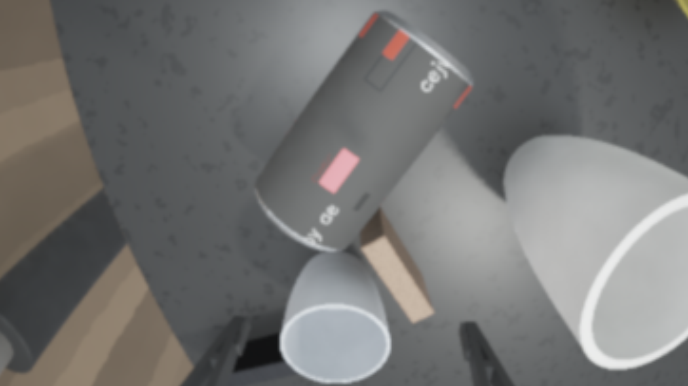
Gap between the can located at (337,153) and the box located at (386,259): 0.4 cm
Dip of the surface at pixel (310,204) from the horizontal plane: 9 deg
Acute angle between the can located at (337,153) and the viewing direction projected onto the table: 35 deg
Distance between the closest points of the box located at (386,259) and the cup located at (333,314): 0.9 cm
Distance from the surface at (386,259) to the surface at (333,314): 8.6 cm
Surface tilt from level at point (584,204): 89 deg
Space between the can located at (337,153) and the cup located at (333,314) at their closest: 2.1 cm
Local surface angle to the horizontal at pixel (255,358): 89 deg
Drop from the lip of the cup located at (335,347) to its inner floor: 6.6 cm
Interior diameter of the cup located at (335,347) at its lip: 6.1 cm
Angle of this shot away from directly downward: 23 deg
